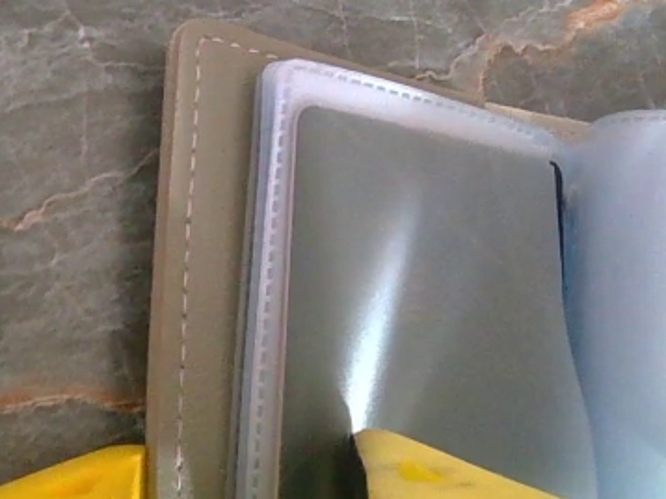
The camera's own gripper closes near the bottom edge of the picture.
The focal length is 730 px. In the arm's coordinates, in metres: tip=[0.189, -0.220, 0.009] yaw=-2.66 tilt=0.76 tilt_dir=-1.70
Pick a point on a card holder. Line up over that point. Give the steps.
Card holder: pixel (201, 317)
Going straight down, the gripper lands at: (256, 477)
Offset right in the image ≈ -0.009 m
Offset up in the image ≈ 0.020 m
Image right, in the arm's axes = (cos(yaw), sin(yaw)) = (cos(-2.66), sin(-2.66)) = (-0.886, -0.463)
Image up, in the arm's axes = (-sin(yaw), cos(yaw)) = (0.463, -0.886)
Move = offset right × image right + offset up × image up = -0.009 × (-0.886, -0.463) + 0.020 × (0.463, -0.886) = (0.017, -0.014) m
New position = tip + move = (0.189, -0.220) + (0.017, -0.014) = (0.206, -0.234) m
Length of the move = √(0.017² + (-0.014)²) = 0.022 m
Lined up before the move (within 0.02 m)? 0.022 ≥ 0.02, so no
